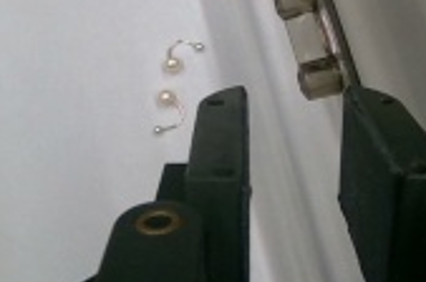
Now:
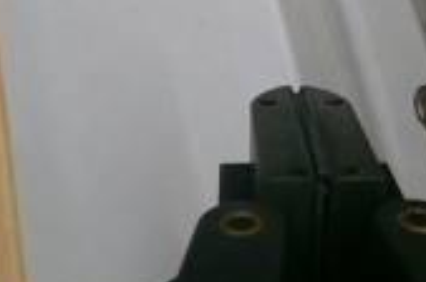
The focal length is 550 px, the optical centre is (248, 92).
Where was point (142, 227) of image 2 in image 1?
[70, 129]
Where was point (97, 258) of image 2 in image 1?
[32, 154]
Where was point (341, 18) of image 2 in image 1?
out of view
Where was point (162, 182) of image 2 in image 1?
[87, 92]
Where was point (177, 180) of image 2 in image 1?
[100, 90]
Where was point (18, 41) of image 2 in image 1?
out of view
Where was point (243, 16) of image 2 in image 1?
out of view
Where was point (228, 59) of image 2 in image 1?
out of view
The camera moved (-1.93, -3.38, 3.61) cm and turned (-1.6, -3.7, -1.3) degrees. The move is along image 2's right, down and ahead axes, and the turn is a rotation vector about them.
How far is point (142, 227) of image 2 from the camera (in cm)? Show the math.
Match in image 1: (70, 129)
Lens distortion: small
Without the rotation = (70, 129) rotated by (1.6, 3.7, 1.3) degrees = (108, 109)
Parallax in y = 109 - 227 = -118 px
Pixels from centre = 109 - 92 = 17 px
Depth = (focal length * move down - pixels from centre * move ahead) / parallax = (550 * (-3.38) - 17 * 3.61) / (-118) = (-1859 - 61.37) / (-118) = -1920.37 / (-118) = 16.3 cm
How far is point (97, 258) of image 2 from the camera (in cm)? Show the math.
Match in image 1: (32, 154)
Lens distortion: small
Without the rotation = (32, 154) rotated by (1.6, 3.7, 1.3) degrees = (71, 133)
Parallax in y = 133 - 258 = -125 px
Pixels from centre = 133 - 92 = 41 px
Depth = (focal length * move down - pixels from centre * move ahead) / parallax = (550 * (-3.38) - 41 * 3.61) / (-125) = (-1859 - 148.01) / (-125) = -2007.01 / (-125) = 16.1 cm
